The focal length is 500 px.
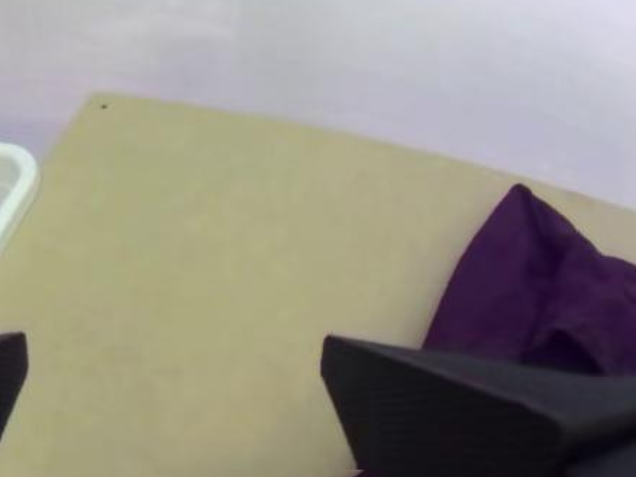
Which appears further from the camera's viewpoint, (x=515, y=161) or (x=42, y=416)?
(x=515, y=161)

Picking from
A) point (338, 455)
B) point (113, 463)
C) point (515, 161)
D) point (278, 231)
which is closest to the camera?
point (113, 463)

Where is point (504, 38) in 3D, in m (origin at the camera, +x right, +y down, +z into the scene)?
(0.247, -0.236, 0.559)

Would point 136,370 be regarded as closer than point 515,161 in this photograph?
Yes

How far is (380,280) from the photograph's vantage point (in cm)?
41.7

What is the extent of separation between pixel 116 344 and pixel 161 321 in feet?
0.123

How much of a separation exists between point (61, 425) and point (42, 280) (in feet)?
0.406

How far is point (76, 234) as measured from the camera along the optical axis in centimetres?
37.9

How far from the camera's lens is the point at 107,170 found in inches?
17.22

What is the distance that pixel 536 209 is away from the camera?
46.0 cm

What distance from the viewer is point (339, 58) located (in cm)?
60.0

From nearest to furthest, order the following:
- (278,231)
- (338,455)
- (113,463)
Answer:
1. (113,463)
2. (338,455)
3. (278,231)

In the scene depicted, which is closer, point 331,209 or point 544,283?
point 544,283

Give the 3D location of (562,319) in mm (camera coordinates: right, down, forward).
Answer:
(206, 65, 375)

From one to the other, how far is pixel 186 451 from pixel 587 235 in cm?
47.9

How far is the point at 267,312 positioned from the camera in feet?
1.224

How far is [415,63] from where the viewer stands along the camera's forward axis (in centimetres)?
59.5

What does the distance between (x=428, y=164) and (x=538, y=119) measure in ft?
0.740

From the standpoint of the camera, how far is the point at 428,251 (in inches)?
17.76

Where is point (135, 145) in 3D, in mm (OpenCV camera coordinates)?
(-179, -93, 466)

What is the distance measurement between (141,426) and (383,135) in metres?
0.508

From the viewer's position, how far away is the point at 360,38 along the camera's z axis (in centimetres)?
57.9

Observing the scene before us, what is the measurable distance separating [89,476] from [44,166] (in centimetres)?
30.3
